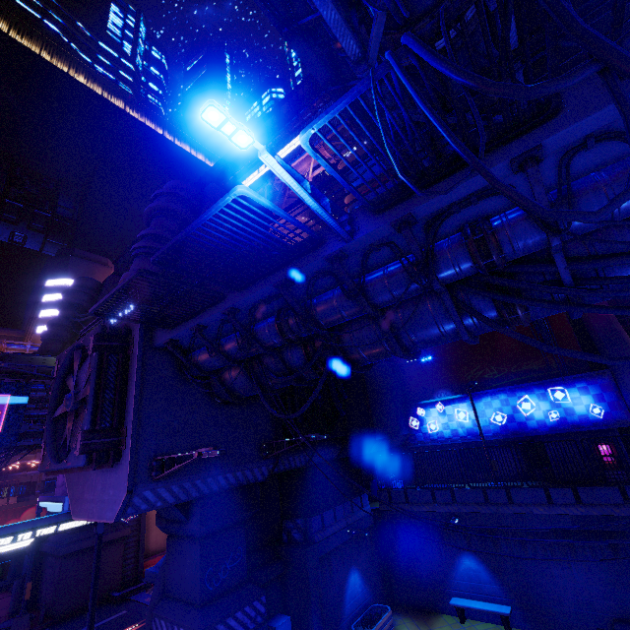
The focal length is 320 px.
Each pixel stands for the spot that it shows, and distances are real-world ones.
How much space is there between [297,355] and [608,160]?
25.1 ft

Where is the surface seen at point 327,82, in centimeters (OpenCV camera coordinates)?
(37, -696, 941)

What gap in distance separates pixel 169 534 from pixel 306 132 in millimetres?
14064

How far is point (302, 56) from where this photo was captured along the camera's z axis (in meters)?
8.75

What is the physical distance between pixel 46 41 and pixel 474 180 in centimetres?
10722

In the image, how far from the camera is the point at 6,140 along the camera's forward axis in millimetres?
62719

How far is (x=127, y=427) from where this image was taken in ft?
30.7

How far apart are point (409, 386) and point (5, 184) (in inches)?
3392

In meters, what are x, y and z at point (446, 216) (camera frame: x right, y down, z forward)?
(2.43, -1.83, 5.84)

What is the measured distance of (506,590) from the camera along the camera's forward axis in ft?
44.9

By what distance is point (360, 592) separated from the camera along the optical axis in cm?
1493

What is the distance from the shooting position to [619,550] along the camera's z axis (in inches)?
468

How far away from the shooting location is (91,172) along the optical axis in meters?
72.1

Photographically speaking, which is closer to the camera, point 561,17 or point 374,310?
point 561,17

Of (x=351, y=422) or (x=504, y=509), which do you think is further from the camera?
(x=351, y=422)

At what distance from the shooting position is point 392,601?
53.5ft

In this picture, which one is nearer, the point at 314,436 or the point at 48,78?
the point at 314,436

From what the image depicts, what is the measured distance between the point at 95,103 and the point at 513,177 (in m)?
89.2

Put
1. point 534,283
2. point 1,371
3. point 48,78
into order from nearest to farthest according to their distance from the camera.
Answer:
point 534,283, point 1,371, point 48,78

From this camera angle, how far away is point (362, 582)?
50.0ft

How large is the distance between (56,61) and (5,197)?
34.0m

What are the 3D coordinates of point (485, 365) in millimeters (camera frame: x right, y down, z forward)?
(12081, 3586, 22281)

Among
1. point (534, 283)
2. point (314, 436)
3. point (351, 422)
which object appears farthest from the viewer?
point (351, 422)
